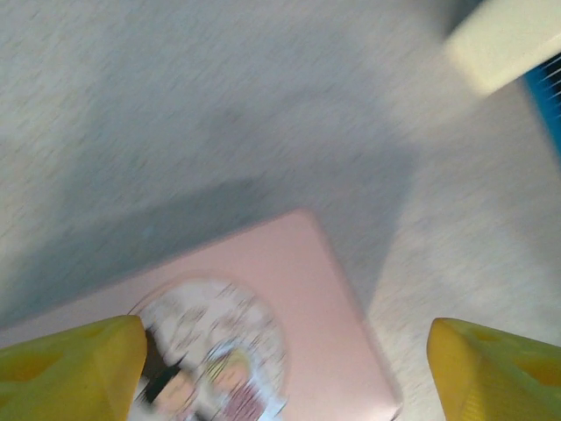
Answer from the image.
Prompt: I'd like the distance from the camera to the surface at (178, 52).
Response: 14.7 inches.

Prompt: Work out how far the surface at (296, 323) is from the camera's viewpoint.
Response: 9.8 inches.

Prompt: Say which is nearer to the lens: the surface at (199, 408) or the surface at (517, 362).
Response: The surface at (517, 362).

Prompt: Does the surface at (310, 130) fall at a range of less than 40 inches from the camera? Answer yes or no.
Response: Yes.

Prompt: Is the surface at (450, 367) set back farther from the camera than the surface at (460, 30)? Answer yes or no.
Response: No.

